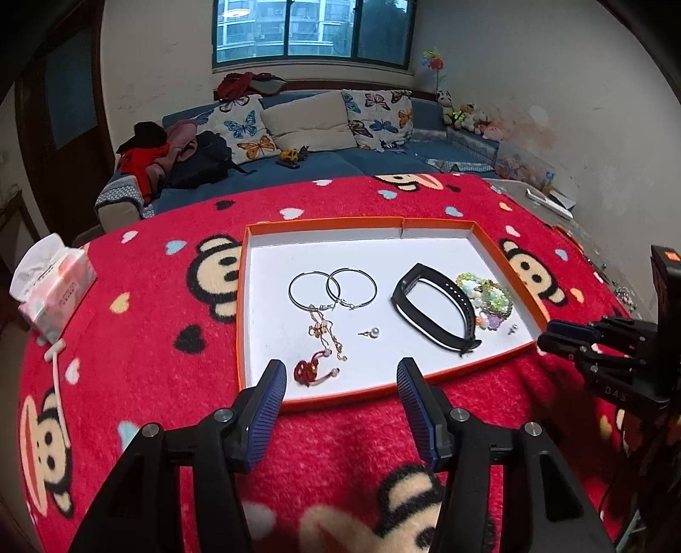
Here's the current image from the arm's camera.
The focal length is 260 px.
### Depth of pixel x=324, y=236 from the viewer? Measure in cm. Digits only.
29.7

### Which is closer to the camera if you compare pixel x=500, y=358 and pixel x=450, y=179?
pixel x=500, y=358

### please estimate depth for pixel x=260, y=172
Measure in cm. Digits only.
120.8

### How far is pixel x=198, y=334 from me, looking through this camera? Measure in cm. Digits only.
21.2

